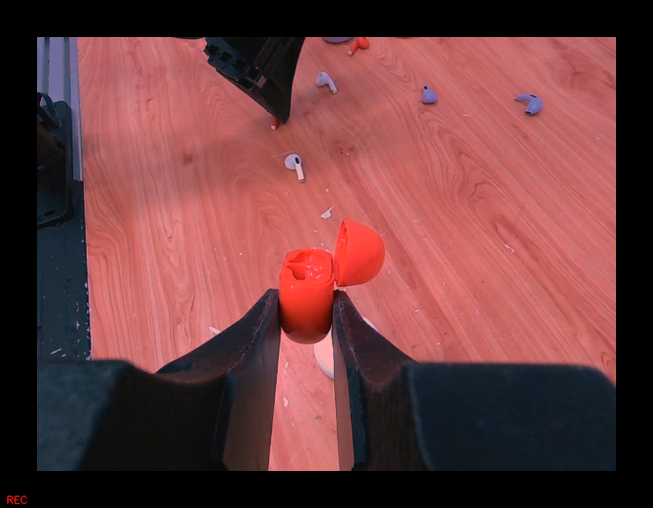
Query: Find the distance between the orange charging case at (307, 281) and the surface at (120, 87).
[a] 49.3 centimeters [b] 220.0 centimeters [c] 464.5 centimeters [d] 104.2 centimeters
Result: [a]
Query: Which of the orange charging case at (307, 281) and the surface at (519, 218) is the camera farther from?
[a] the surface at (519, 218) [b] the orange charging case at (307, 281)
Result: [a]
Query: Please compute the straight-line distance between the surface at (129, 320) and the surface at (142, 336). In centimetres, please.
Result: 2.1 centimeters.
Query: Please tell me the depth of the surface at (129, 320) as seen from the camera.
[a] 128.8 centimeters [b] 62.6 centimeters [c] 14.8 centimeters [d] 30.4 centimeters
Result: [d]
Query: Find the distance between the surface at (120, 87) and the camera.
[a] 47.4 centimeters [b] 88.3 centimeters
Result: [a]
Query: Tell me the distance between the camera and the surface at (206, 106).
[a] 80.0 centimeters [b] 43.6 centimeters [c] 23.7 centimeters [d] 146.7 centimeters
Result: [b]
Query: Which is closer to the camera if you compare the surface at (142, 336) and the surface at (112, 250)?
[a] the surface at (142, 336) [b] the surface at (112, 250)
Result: [a]
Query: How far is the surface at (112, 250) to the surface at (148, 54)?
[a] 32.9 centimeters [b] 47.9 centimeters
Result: [a]
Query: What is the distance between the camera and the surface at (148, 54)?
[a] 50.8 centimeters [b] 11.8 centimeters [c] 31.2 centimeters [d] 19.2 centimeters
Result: [a]
